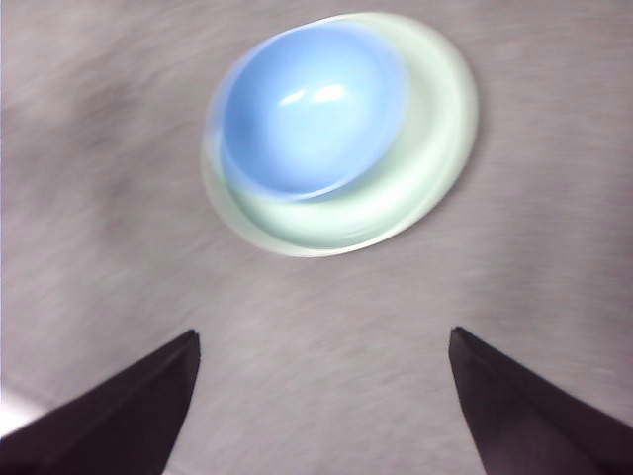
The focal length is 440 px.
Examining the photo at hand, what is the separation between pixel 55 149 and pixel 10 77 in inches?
5.43

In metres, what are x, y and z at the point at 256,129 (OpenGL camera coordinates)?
(-0.055, 0.088, -0.364)

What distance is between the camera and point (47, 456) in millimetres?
68

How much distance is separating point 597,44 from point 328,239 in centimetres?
24.9

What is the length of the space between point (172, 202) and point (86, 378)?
6.20 inches

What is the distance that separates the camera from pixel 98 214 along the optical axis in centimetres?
40.5

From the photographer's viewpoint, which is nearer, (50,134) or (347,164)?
(347,164)

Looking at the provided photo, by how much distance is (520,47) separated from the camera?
349 millimetres

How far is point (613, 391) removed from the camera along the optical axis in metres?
0.264

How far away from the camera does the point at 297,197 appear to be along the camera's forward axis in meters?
0.336

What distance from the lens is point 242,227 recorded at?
1.196ft

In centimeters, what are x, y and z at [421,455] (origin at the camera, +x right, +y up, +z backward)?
(6.1, -13.7, -28.0)

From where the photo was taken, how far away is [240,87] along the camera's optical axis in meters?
0.352

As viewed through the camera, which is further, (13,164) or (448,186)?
(13,164)

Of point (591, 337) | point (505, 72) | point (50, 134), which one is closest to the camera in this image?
point (591, 337)

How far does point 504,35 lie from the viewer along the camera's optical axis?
356 millimetres

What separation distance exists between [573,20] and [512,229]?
0.581ft
